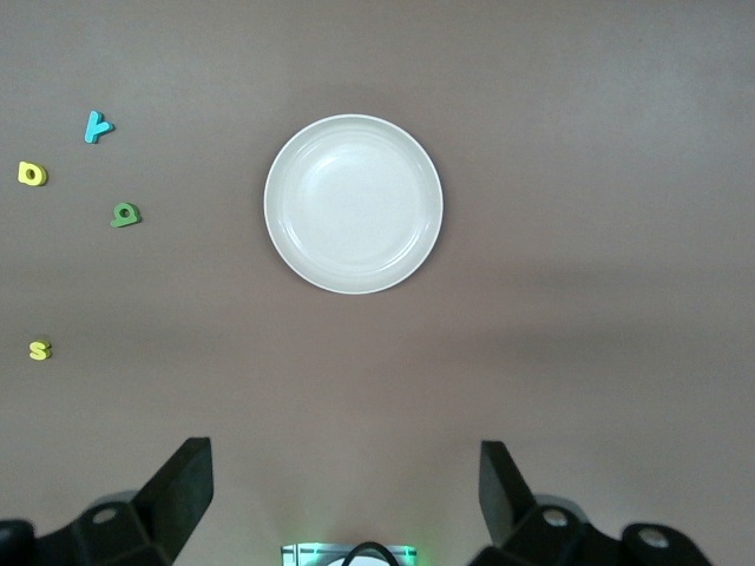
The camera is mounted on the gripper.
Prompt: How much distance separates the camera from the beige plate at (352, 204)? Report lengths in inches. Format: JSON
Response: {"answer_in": 20.7}

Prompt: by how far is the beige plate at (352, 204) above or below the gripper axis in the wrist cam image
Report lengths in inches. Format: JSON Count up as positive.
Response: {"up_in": 4.3}

